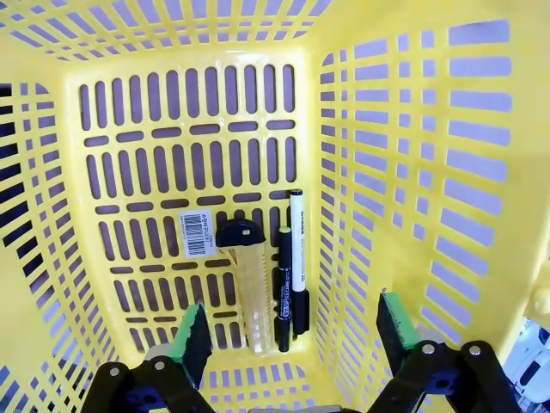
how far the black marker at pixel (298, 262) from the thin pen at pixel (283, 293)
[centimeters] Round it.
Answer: 3 cm
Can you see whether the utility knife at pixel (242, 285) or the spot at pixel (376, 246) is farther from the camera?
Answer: The utility knife at pixel (242, 285)
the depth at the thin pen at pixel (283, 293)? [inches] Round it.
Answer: 10 in
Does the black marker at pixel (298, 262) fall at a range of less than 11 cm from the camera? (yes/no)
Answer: No
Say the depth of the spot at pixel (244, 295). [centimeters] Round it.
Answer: 25 cm
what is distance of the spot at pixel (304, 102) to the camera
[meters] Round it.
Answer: 0.22 m
